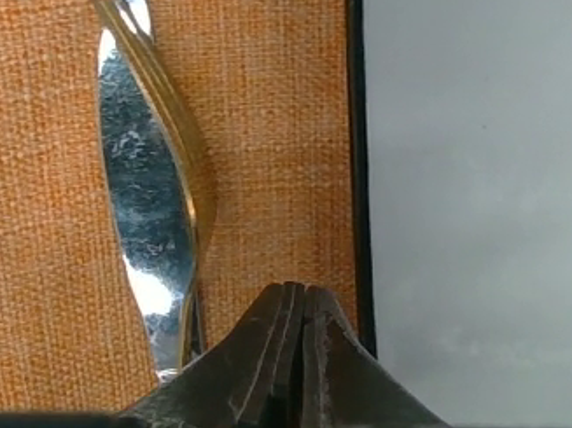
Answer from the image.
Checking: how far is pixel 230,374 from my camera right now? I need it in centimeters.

9.2 centimeters

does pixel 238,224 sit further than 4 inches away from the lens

Yes

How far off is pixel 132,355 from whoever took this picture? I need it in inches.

6.7 inches

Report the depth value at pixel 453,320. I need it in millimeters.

165 millimeters

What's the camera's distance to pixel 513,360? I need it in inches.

6.6 inches

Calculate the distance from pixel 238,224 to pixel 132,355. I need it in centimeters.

4.3 centimeters

